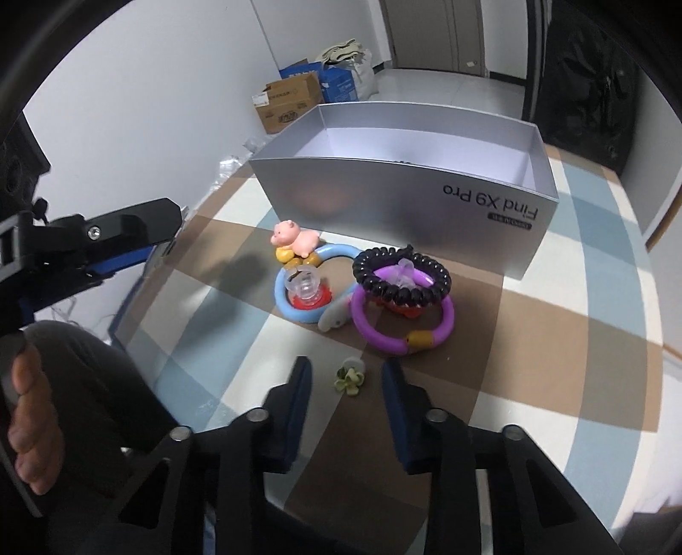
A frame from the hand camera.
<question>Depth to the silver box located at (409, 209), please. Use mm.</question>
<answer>133 mm.</answer>
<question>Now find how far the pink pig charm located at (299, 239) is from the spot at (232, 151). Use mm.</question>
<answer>1077 mm.</answer>
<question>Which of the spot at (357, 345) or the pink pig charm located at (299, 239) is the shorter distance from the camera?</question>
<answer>The spot at (357, 345).</answer>
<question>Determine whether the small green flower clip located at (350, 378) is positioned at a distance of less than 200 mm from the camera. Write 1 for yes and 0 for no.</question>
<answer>1</answer>
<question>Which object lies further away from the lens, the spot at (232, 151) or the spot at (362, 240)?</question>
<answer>The spot at (232, 151).</answer>
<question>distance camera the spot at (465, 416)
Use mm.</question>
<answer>106 mm.</answer>
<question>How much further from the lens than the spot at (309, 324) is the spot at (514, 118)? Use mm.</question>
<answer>833 mm.</answer>
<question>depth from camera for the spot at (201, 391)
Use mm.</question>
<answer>139 mm.</answer>
